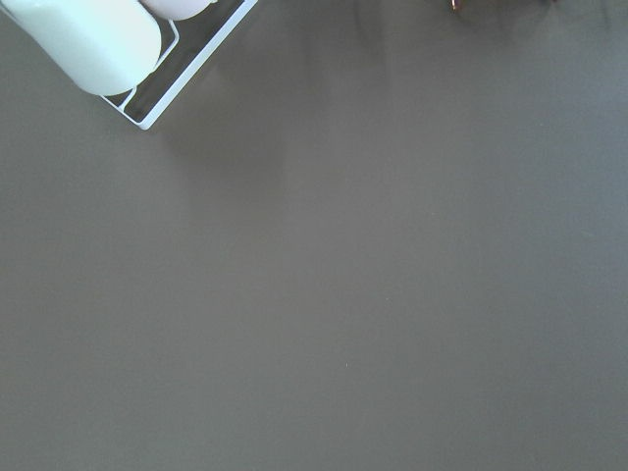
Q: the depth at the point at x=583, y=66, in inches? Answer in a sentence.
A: The camera sees the point at x=583, y=66 at a depth of 15.4 inches.
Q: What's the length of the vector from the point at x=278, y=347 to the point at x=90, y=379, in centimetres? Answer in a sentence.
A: distance from the point at x=278, y=347 to the point at x=90, y=379 is roughly 16.3 centimetres
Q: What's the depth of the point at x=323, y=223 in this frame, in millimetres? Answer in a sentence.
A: In camera coordinates, the point at x=323, y=223 has a depth of 391 millimetres.
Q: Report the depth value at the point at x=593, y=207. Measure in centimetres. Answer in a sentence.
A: Looking through the camera, the point at x=593, y=207 is about 38.1 centimetres away.
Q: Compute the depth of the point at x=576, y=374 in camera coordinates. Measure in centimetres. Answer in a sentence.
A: The point at x=576, y=374 appears at a camera distance of 37.0 centimetres.
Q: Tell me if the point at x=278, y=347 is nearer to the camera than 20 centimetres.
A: no
